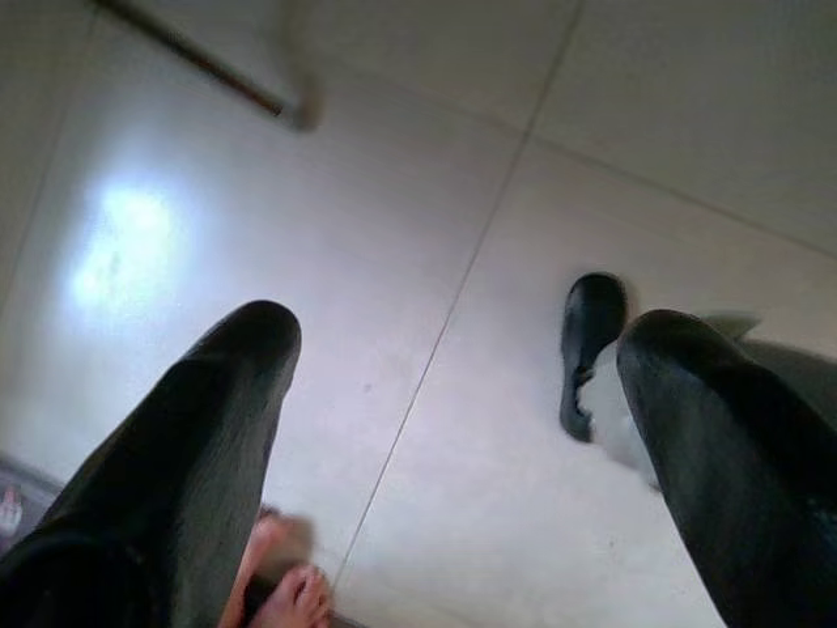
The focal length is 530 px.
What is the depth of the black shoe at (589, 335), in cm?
60.5
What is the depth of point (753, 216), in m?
0.58
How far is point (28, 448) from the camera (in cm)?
76.1
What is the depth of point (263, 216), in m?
0.66
